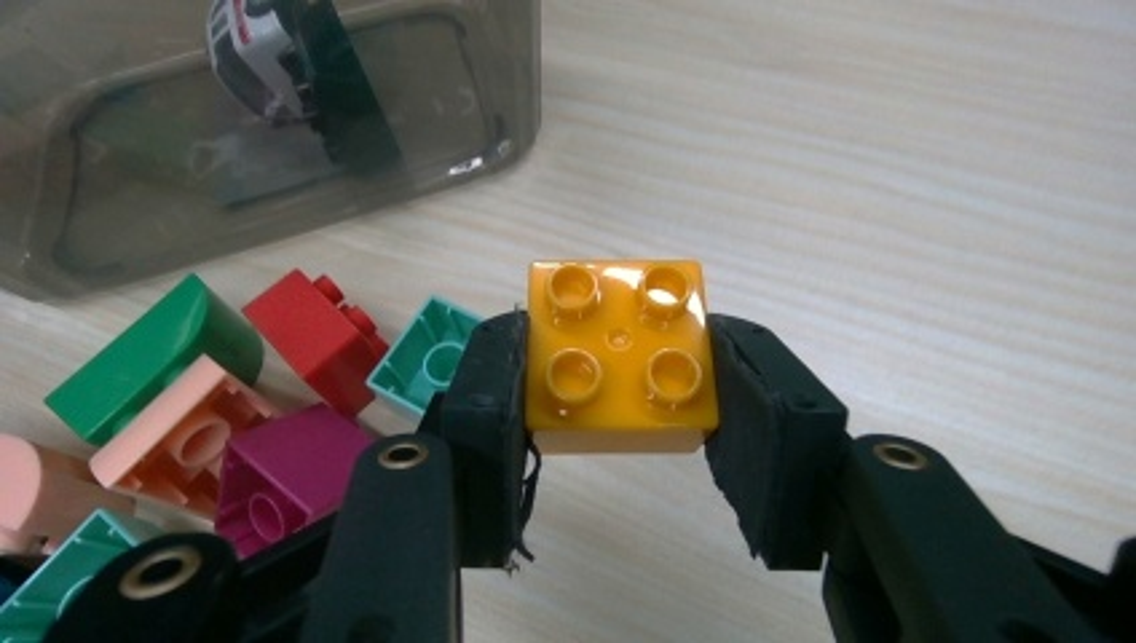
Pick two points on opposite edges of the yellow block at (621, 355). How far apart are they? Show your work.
Real size: about 3.4 cm
Edge pixels: (621, 261), (621, 451)
Apparent size = 451 - 261 = 190 px
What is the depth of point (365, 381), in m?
0.169
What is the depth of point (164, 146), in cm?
24.0
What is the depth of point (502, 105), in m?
0.189
